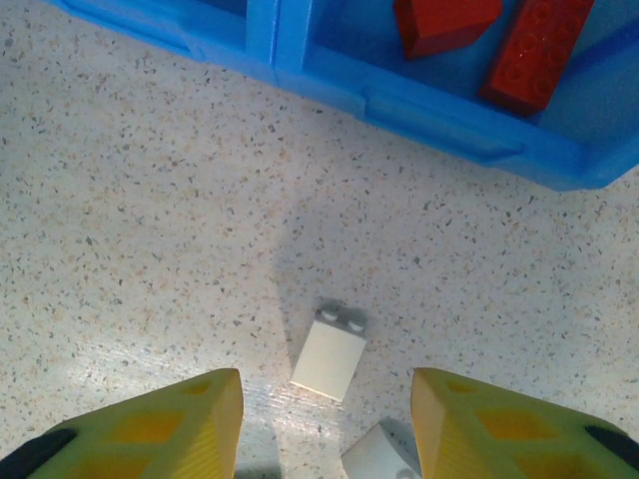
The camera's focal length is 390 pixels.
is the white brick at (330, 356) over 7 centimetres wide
no
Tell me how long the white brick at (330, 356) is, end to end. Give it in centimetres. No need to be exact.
Best guess, 5 centimetres.
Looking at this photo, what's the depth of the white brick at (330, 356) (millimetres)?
The camera is 213 millimetres from the white brick at (330, 356).
